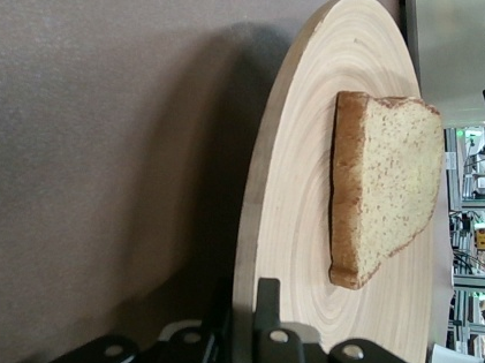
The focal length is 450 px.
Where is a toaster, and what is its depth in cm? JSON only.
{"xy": [474, 43], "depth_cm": 63.9}
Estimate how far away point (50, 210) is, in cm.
11.9
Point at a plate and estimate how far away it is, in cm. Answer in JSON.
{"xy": [300, 193], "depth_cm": 22.6}
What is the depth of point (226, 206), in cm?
20.0
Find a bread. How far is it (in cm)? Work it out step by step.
Pixel: (386, 183)
Edges: (375, 271), (392, 96)
Apparent size = √((392 − 375)² + (271 − 96)²) = 176 px
True size ≈ 10.6 cm
Distance from the camera = focal length × true size / apparent size = 450 × 10.6 / 176 = 27.1 cm
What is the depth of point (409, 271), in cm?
35.2
